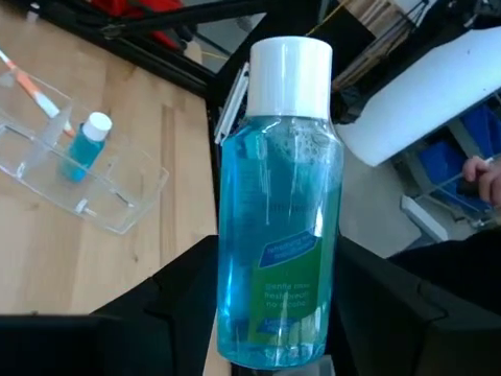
Operator: Sideways and up-down adjustment to point the claw at the small teal-blue bottle seen at column 282, row 168?
Robot: 0 mm right, then 31 mm up
Operator: Looking through the gripper camera, what's the vertical distance between the gripper's aim line and the toothbrush?
Robot: 12 mm up
Operator: How far must I translate sideways so my jaws align with the toothbrush?
Robot: 258 mm left
Operator: What's the approach distance from the fingertips to the toothbrush?
Robot: 338 mm
